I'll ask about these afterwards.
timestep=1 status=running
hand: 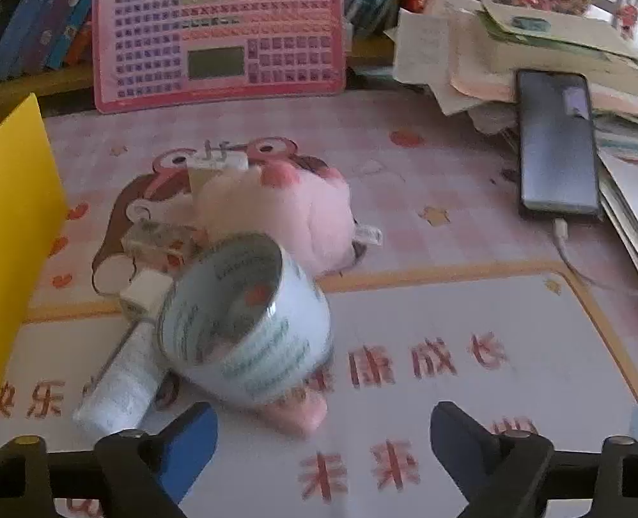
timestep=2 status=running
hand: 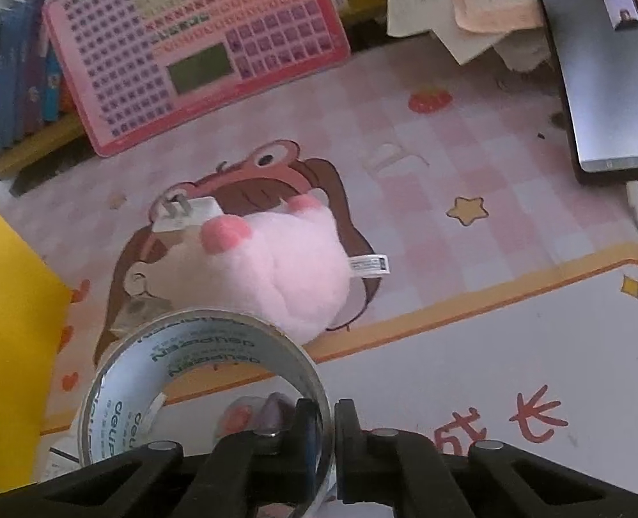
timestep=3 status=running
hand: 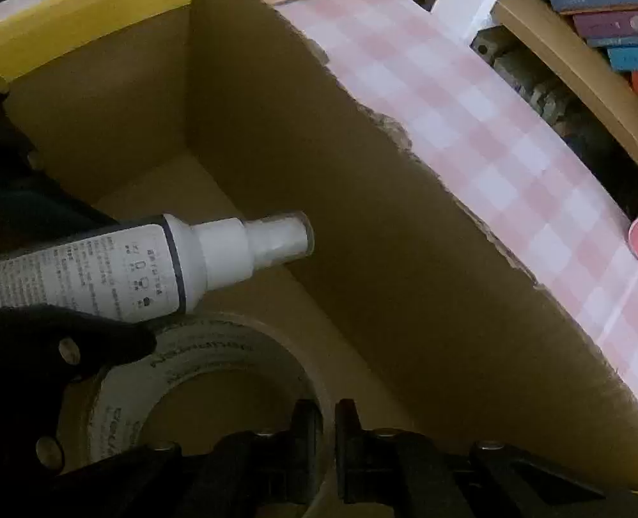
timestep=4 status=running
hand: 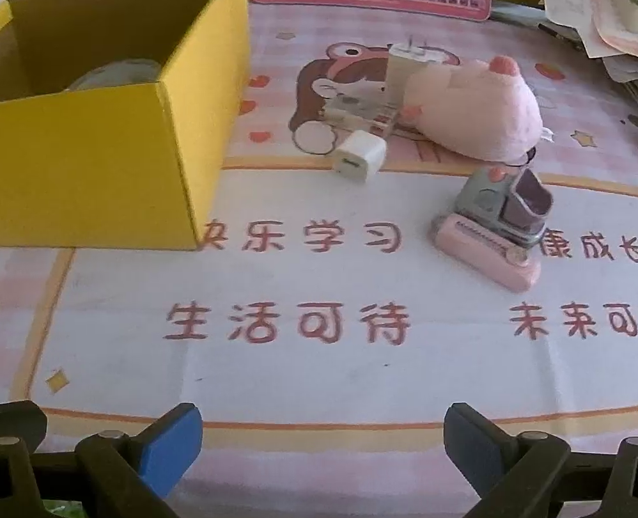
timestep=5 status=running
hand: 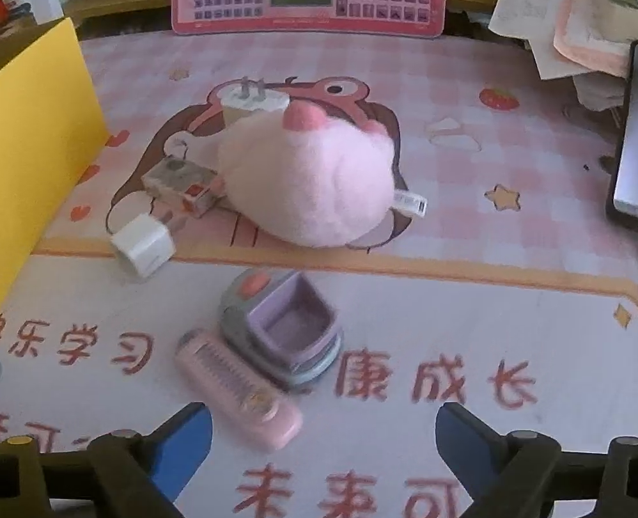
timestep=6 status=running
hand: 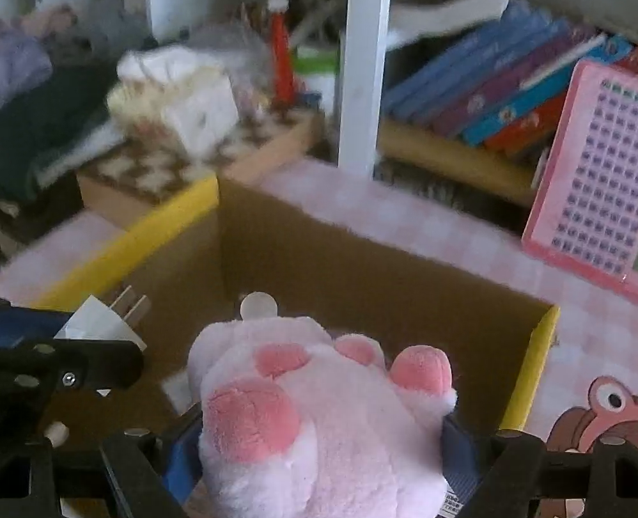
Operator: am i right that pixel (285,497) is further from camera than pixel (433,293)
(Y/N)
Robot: N
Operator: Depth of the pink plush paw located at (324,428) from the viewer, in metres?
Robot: approximately 0.101 metres
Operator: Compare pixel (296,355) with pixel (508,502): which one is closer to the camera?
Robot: pixel (508,502)
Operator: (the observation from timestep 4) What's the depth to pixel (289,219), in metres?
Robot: approximately 0.309 metres
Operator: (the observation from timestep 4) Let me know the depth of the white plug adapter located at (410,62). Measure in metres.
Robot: approximately 0.365 metres
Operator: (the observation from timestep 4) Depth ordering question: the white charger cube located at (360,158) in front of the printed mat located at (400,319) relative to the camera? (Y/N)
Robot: N
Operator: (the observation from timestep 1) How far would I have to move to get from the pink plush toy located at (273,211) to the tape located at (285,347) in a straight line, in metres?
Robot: approximately 0.093 metres
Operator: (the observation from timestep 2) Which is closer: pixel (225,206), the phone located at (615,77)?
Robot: the phone located at (615,77)
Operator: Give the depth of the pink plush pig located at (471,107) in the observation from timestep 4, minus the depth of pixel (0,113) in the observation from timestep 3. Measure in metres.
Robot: 0.201 metres
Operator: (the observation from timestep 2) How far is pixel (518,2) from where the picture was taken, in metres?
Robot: approximately 0.296 metres
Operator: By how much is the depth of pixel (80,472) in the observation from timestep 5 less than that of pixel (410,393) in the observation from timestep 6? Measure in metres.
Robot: 0.042 metres
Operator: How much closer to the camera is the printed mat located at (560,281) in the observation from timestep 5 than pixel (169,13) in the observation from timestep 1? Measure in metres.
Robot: 0.261 metres
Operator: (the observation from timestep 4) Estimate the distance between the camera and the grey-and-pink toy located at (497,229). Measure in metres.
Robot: approximately 0.288 metres
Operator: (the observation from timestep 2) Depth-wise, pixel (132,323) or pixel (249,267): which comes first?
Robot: pixel (249,267)
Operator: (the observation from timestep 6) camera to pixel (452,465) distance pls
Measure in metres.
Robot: approximately 0.100 metres
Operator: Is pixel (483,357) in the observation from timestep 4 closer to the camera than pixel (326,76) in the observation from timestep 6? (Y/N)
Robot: Y
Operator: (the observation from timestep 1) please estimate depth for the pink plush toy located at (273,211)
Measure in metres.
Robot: approximately 0.277 metres
